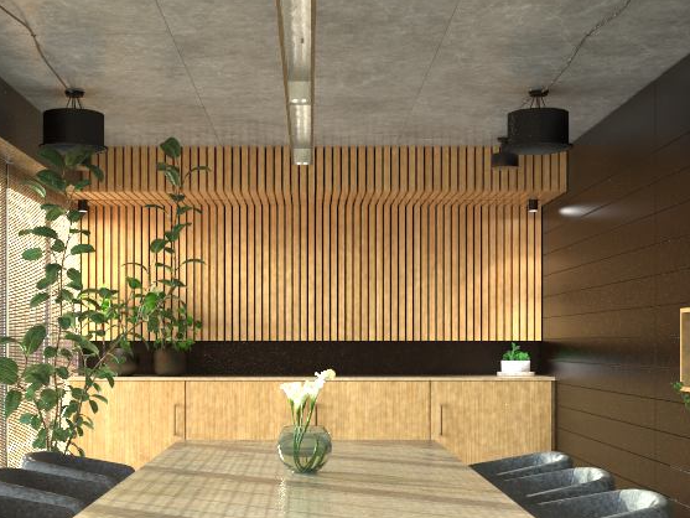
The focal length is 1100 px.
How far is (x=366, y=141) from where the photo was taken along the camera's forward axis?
1039cm

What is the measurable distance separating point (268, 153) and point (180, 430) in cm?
289

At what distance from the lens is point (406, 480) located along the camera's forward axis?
214 inches

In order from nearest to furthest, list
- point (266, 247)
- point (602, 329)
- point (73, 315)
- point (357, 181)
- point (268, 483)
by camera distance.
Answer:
point (268, 483), point (602, 329), point (73, 315), point (357, 181), point (266, 247)

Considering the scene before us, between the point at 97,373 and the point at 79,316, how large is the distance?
2.37 feet

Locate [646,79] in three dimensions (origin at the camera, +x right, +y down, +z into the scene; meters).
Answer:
(2.15, -1.27, 8.06)

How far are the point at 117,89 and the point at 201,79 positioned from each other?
0.72 m

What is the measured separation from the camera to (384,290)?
11.7 m

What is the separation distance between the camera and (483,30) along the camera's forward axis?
6.77 metres

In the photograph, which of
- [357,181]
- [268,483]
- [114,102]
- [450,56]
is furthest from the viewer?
[357,181]

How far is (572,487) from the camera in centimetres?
550

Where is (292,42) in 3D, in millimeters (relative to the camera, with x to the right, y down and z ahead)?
(-223, -912, 4732)

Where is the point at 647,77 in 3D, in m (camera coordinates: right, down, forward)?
(2.14, -1.28, 7.99)

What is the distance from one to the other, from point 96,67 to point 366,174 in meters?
3.81

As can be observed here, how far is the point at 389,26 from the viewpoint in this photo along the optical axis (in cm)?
667

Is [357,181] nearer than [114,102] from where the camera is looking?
No

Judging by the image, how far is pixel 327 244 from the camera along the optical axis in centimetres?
1168

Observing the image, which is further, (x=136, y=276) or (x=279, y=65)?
(x=136, y=276)

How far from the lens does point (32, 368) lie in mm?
8346

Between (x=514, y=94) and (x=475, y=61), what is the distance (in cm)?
109

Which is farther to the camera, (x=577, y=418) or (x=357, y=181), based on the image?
(x=357, y=181)

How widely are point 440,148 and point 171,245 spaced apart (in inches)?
123

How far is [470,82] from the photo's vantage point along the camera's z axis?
26.5 feet
